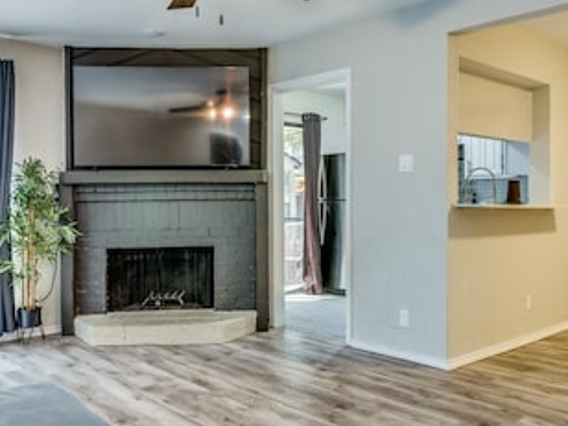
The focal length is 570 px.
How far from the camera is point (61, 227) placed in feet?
16.0

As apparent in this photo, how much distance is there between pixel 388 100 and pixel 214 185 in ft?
6.13

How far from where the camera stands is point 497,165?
18.8ft

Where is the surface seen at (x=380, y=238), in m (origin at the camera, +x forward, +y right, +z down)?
(4.50, 0.75, 0.19)

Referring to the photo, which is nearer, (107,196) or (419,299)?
(419,299)

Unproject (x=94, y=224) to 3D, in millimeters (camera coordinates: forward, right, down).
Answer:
(5246, -1761, 94)

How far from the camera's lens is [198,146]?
208 inches

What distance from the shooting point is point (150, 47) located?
523cm

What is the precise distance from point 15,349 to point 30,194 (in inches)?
50.4

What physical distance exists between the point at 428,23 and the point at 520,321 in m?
2.58

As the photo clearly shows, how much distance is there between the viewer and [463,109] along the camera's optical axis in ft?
14.8

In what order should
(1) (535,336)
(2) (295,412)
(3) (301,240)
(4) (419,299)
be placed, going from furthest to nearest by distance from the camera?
(3) (301,240), (1) (535,336), (4) (419,299), (2) (295,412)

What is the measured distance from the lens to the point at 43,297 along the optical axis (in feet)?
16.9

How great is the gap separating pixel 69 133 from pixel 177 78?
1.13 metres

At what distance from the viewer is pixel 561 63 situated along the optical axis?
5.28m

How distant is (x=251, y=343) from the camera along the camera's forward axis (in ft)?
16.0

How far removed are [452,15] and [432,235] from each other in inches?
60.9

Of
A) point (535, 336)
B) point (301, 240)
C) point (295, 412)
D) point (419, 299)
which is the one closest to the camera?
point (295, 412)

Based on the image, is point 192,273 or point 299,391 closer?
point 299,391

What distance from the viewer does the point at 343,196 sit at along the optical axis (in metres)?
7.25

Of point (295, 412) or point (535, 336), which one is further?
point (535, 336)

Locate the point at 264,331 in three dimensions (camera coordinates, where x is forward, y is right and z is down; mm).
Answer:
(5343, -187, 1087)

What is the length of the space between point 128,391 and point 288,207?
4173 millimetres
